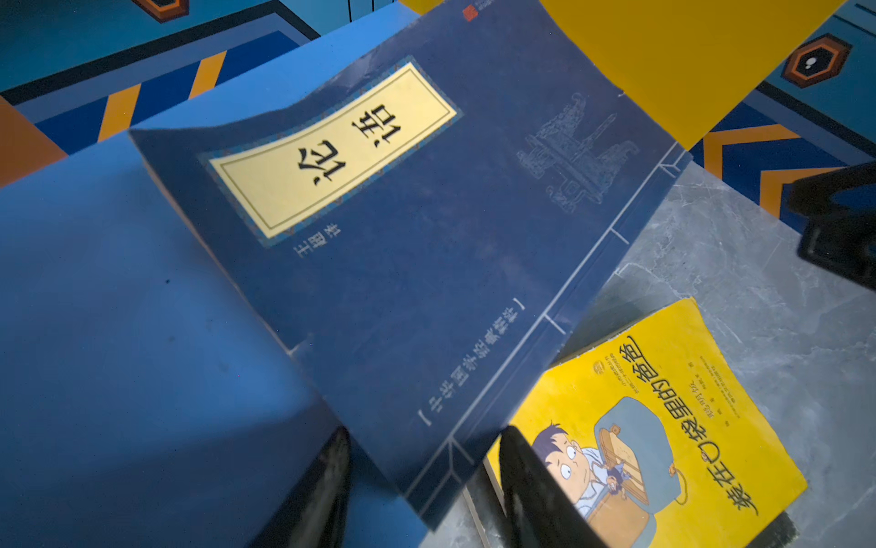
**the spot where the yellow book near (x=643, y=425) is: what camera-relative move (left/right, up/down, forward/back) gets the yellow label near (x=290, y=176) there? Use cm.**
right: 20.5, then down: 13.7, then forward: 11.7

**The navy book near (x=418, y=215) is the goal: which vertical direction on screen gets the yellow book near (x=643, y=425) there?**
up

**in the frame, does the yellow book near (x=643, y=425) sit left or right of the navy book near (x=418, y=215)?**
right

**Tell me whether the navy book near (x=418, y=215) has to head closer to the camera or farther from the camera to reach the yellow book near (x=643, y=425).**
farther

